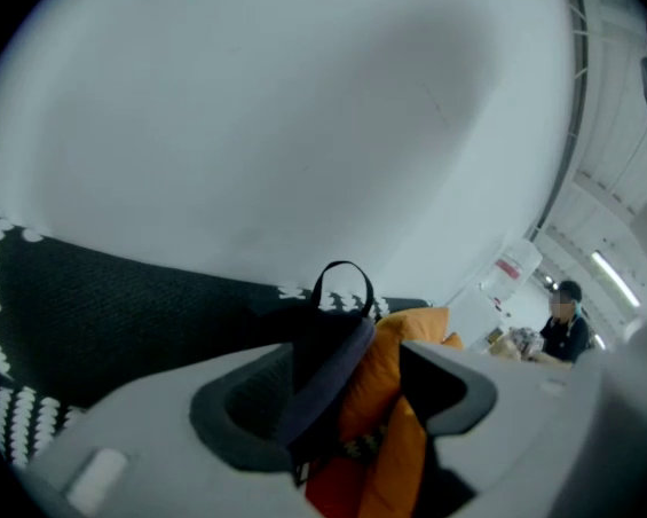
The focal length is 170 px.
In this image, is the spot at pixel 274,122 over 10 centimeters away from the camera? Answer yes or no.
Yes

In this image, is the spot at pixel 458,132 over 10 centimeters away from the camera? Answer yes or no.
Yes

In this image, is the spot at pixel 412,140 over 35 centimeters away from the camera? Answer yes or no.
No

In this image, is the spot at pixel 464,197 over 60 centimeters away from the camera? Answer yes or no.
No

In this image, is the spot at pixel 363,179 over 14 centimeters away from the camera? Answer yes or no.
Yes

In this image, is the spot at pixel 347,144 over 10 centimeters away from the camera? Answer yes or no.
Yes

